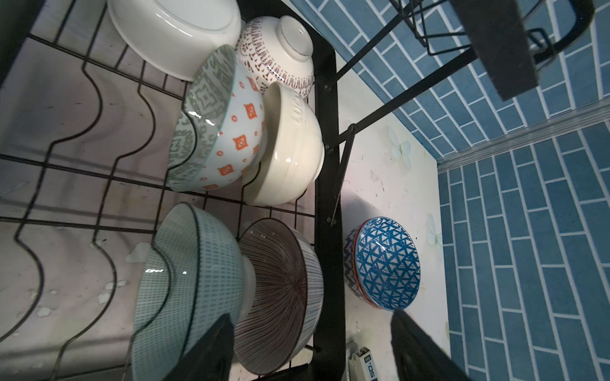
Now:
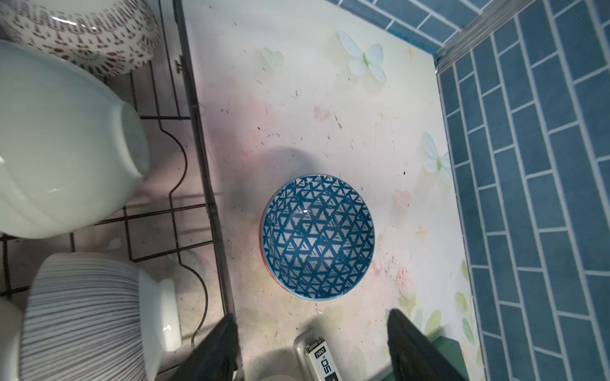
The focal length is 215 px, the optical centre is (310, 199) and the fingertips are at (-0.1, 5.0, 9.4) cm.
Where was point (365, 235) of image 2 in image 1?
[412, 272]
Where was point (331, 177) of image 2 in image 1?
[397, 224]
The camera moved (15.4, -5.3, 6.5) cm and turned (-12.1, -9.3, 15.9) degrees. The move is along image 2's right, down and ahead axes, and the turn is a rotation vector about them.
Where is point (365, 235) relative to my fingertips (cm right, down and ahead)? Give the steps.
Match in image 1: (412, 272)
Lens distortion: small
With the camera's turn undone = (412, 272) rotated by (12.1, 9.3, -15.9) degrees = (465, 192)
Shift in x = 465 - 365 = 100 px
Pixels from centre = 465 - 310 = 155 px
Depth = (focal length × move right - pixels from centre × move ahead) / shift = (215 × 15.4 - 155 × 6.5) / 100 = (3311 - 1007.5) / 100 = 2303.5 / 100 = 23.0 cm
Right of the camera ≈ 5.8 cm
Down from the camera ≈ 3.6 cm
Offset = (right, down, depth) - fingertips = (5.8, 3.6, 23.0) - (-0.1, 5.0, 9.4) = (5.9, -1.4, 13.6) cm
Between the fingers? no
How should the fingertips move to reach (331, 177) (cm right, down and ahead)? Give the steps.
Match in image 1: (397, 224)
Lens distortion: small
With the camera's turn undone = (397, 224) rotated by (12.1, 9.3, -15.9) degrees = (439, 147)
Shift in x = 439 - 331 = 108 px
Pixels from centre = 439 - 310 = 129 px
Depth = (focal length × move right - pixels from centre × move ahead) / shift = (215 × 15.4 - 129 × 6.5) / 108 = (3311 - 838.5) / 108 = 2472.5 / 108 = 22.9 cm
Right of the camera ≈ 2.2 cm
Down from the camera ≈ -2.1 cm
Offset = (right, down, depth) - fingertips = (2.2, -2.1, 22.9) - (-0.1, 5.0, 9.4) = (2.3, -7.1, 13.5) cm
Between the fingers? no
